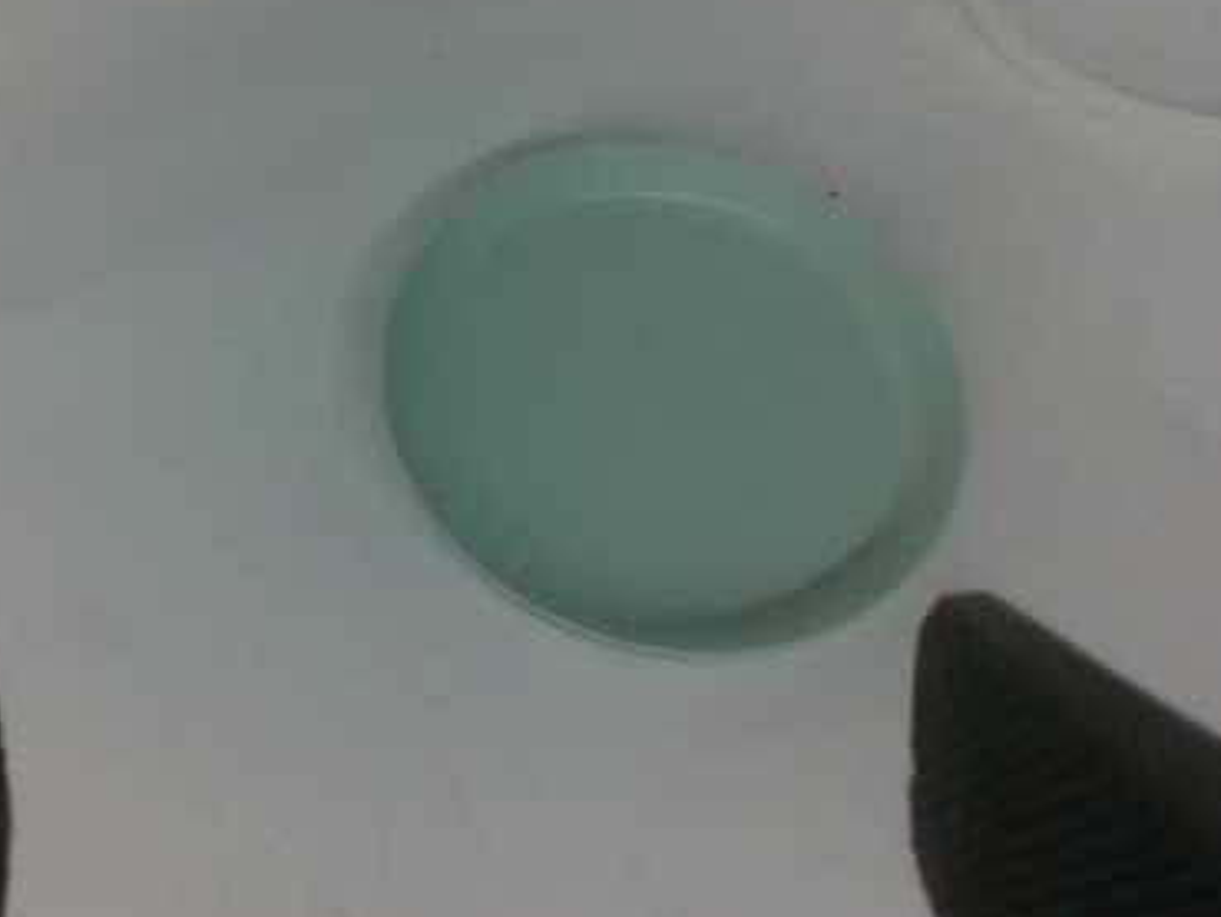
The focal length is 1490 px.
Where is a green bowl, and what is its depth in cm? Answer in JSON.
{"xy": [670, 375], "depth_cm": 49.6}
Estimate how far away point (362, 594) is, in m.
0.456
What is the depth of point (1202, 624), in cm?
45.3
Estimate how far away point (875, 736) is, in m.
0.435
